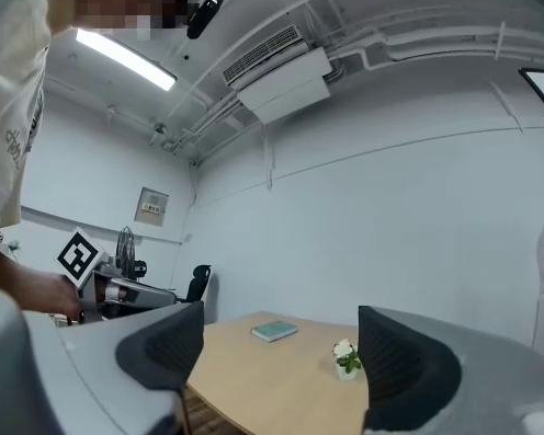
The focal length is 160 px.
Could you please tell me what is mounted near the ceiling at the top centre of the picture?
It is a white air conditioning unit with a dark vent grille.
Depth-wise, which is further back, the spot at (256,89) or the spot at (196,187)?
The spot at (196,187).
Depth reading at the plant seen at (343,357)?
I'd say 0.42 m.
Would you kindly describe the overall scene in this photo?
This is a wide-angle view of a room with plain white walls, exposed pipes along the ceiling and a bright tube light. A light wooden table stands in the middle with a few items on it. A person is partly visible at the left, near a device bearing a black-and-white square marker.
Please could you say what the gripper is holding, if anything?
The gripper is not holding anything; its two dark jaws are open and empty.
